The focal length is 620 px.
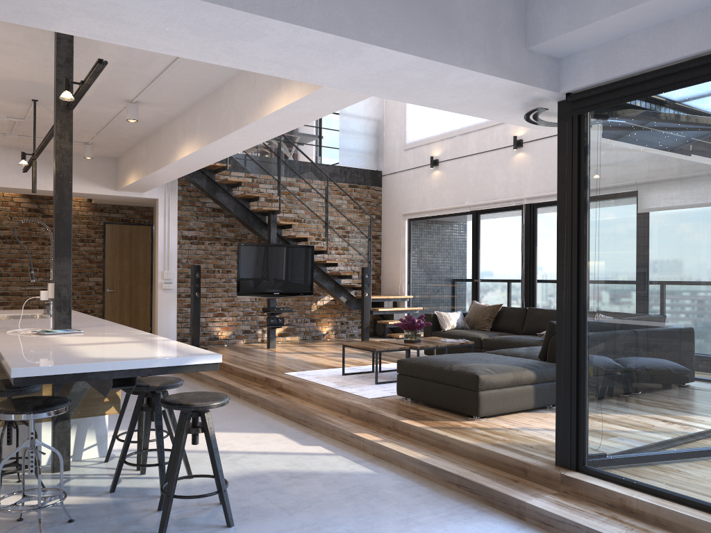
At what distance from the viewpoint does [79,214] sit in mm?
9897

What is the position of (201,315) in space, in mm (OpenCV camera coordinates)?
(-2308, 590, 9197)

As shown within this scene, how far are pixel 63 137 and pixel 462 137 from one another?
256 inches

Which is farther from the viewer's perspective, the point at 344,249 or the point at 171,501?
the point at 344,249

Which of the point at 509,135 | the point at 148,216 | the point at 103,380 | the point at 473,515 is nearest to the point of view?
the point at 103,380

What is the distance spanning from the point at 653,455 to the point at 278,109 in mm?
3140

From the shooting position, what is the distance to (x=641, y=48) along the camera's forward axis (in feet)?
9.56

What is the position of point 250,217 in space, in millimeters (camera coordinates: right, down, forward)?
(-1559, -866, 9124)

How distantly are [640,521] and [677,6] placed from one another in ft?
7.71

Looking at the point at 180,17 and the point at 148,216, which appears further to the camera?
the point at 148,216

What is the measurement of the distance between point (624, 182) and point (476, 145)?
605 centimetres

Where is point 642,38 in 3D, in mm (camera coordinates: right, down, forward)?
(1357, -1123, 2910)

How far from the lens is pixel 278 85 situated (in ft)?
14.1

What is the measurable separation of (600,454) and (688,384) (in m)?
0.64

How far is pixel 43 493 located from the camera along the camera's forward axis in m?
3.53

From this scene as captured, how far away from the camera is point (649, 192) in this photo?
3.05 meters

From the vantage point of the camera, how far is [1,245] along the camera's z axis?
9298mm

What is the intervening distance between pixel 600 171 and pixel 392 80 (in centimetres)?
121

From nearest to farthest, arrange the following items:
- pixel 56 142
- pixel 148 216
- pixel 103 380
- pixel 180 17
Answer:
pixel 180 17 → pixel 103 380 → pixel 56 142 → pixel 148 216

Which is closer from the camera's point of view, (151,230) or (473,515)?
(473,515)

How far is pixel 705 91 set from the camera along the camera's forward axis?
2.83m

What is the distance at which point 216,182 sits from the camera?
345 inches

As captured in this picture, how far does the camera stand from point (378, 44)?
2656mm
